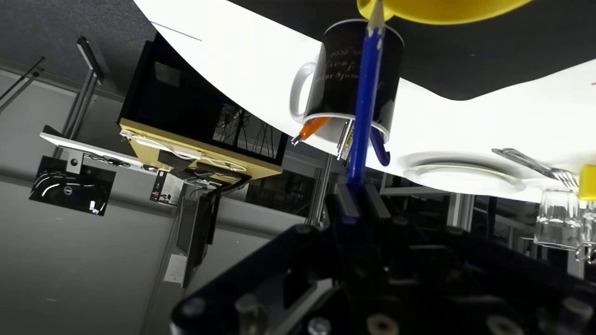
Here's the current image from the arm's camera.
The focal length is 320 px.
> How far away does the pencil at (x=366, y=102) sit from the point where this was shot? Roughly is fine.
~15 cm
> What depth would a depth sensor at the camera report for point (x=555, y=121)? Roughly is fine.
~41 cm
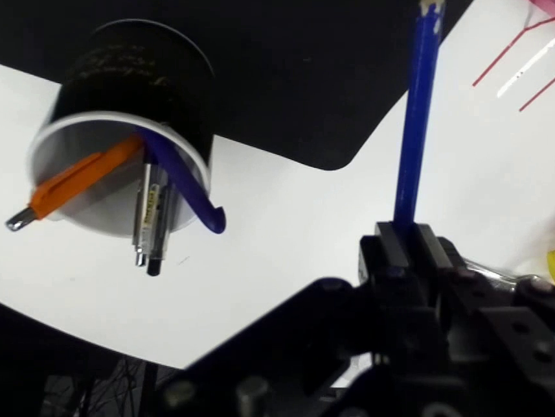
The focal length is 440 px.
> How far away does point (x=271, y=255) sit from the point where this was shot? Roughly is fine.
~46 cm
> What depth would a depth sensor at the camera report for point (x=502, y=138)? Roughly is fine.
~36 cm
